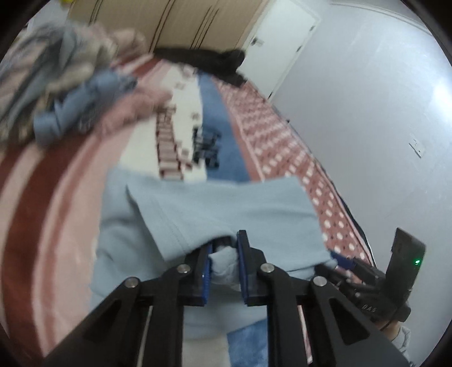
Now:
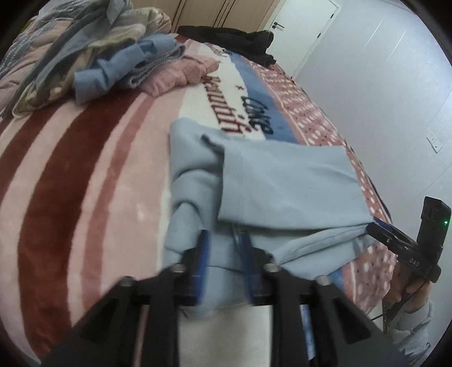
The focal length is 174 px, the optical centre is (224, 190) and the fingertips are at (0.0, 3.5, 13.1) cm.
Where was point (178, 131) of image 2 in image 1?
[108, 182]
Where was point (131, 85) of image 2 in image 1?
[80, 129]
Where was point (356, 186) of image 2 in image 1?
[310, 221]
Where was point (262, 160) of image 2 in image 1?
[179, 209]
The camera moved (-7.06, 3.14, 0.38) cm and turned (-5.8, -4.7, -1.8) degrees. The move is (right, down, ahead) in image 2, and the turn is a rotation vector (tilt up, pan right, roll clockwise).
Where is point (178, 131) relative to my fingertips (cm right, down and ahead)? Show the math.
In image 1: (108, 182)
Lens distortion: too large to triangulate
Depth by eye ≈ 17.3 cm
Right of the camera ≈ -5.0 cm
Down from the camera ≈ -6.2 cm
From the fingertips = (right, down, depth) - fingertips = (-5.0, -6.2, 17.3) - (0.0, 3.5, 13.1) = (-5.0, -9.7, 4.2) cm
Between the fingers? no
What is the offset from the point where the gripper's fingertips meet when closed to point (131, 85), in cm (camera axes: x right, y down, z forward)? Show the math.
In image 1: (80, 129)
Lens distortion: too large to triangulate
Depth by eye ≈ 20.0 cm
Right of the camera ≈ -14.3 cm
Down from the camera ≈ -16.0 cm
From the fingertips = (right, down, depth) - fingertips = (-14.3, -16.0, 20.0) - (0.0, 3.5, 13.1) = (-14.3, -19.5, 6.9) cm
Between the fingers? no
